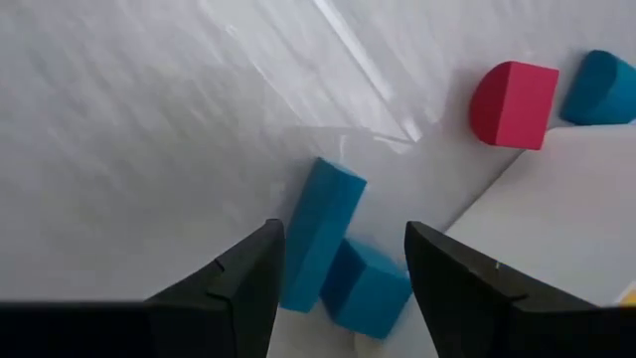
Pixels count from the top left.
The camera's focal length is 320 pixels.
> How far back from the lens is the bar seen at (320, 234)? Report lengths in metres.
About 0.133 m.
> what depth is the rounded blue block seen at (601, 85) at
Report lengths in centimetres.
About 16.7 cm.
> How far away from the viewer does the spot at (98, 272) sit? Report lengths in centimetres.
About 14.4 cm.
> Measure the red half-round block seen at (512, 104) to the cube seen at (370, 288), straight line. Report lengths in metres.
About 0.106 m.
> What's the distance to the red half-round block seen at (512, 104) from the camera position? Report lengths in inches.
About 5.8 in.
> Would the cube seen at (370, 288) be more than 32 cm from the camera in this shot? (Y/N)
N.
